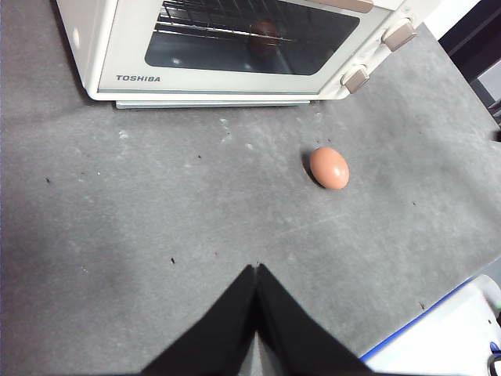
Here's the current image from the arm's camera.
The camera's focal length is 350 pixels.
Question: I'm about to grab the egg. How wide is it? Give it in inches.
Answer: 2.3 inches

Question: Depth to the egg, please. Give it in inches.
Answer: 17.7 inches

